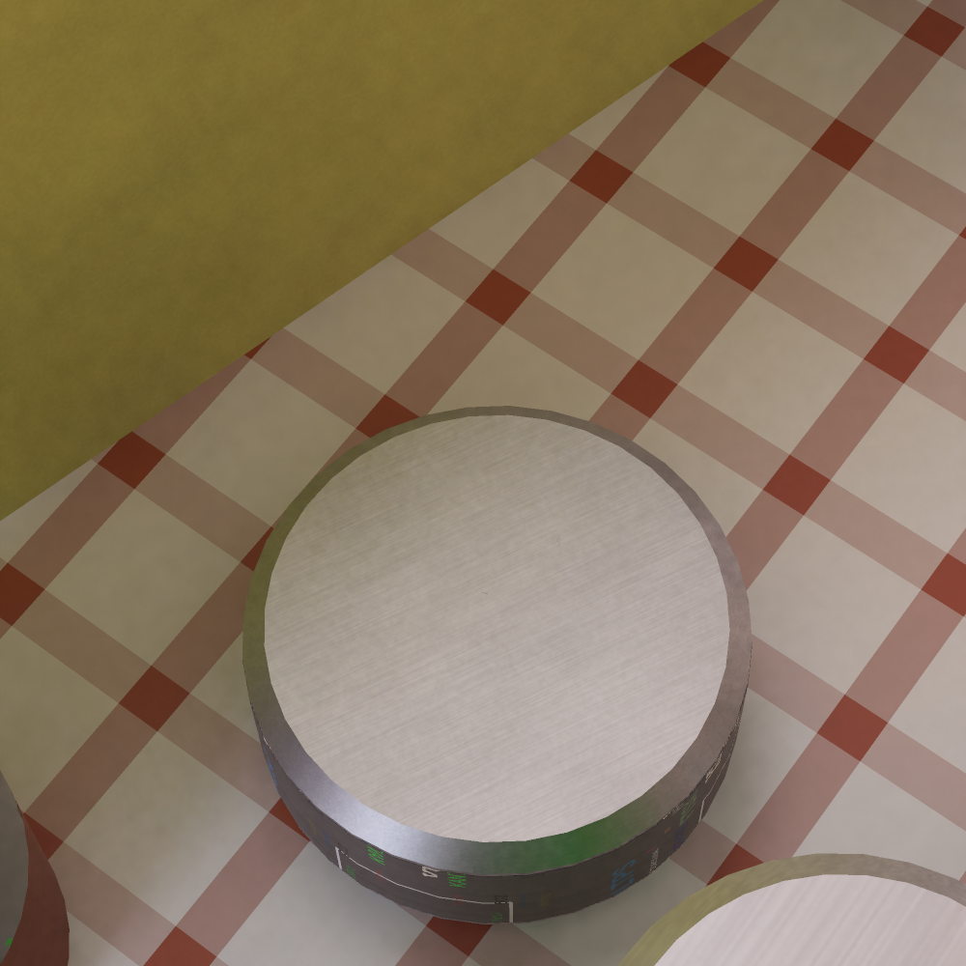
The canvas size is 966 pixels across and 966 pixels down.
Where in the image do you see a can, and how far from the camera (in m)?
(497,663), 0.409 m

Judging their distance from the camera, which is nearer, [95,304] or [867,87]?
[95,304]

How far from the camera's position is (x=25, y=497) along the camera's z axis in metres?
0.461

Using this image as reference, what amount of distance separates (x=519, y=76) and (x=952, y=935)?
220mm

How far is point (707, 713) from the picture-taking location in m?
0.404

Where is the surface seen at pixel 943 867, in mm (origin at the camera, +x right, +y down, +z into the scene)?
(79, 66, 428)

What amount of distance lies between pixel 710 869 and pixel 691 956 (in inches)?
5.22

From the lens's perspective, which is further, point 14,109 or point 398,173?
point 398,173

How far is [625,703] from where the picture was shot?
405 mm

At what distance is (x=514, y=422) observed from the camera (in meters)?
0.429

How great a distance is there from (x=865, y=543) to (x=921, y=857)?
0.060 metres

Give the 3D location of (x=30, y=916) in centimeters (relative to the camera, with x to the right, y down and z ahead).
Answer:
(-7.1, 6.8, 39.2)

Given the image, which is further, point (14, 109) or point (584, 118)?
point (584, 118)

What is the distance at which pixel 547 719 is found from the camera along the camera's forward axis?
1.326 feet

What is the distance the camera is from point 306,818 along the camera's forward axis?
1.366ft

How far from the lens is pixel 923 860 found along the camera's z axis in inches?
16.89

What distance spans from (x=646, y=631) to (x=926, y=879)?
0.373ft

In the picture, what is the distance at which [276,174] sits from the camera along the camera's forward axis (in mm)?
436
